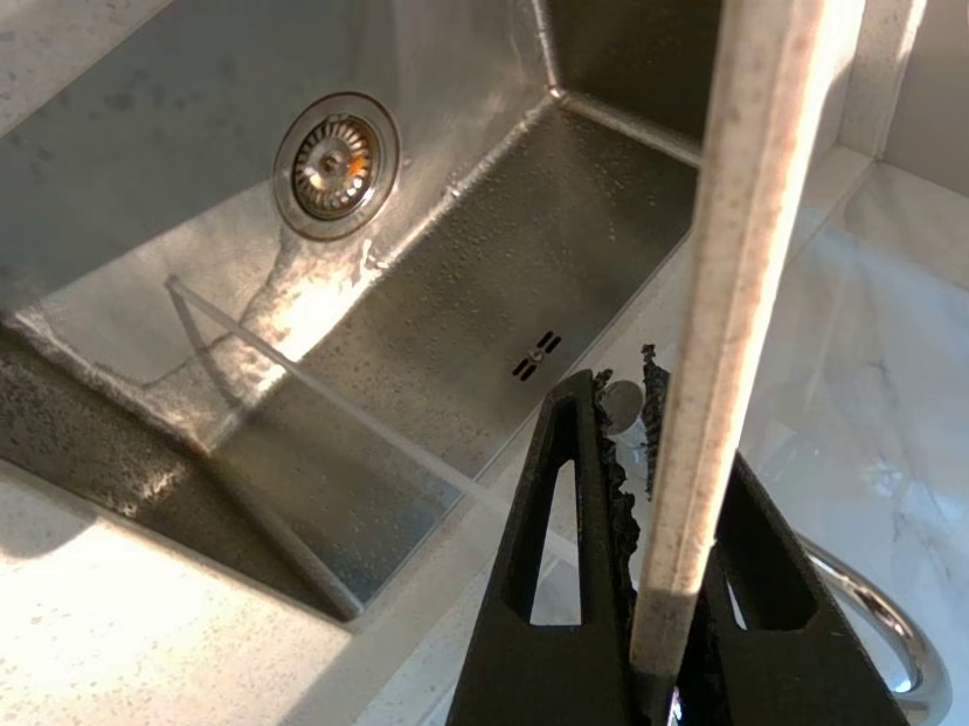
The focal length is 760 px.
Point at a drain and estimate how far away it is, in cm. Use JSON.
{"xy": [337, 153], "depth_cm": 56.5}
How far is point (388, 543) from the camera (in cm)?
57.7
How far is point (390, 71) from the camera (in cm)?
56.5
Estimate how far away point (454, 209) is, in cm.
67.6
